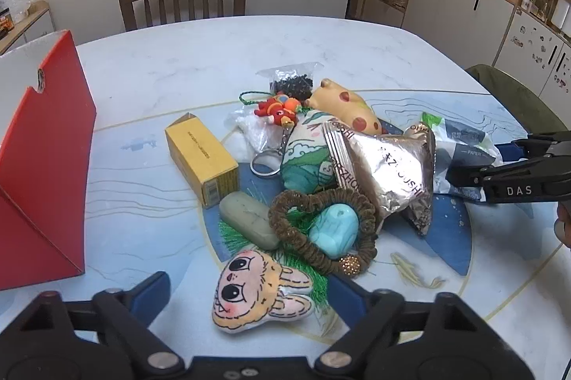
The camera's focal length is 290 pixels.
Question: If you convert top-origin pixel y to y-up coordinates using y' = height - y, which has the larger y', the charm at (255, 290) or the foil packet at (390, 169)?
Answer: the foil packet

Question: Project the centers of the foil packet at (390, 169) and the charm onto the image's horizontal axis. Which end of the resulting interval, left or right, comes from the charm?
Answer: left

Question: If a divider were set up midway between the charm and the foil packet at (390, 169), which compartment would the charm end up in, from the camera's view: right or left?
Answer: left

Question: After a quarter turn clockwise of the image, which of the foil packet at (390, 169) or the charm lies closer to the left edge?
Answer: the charm

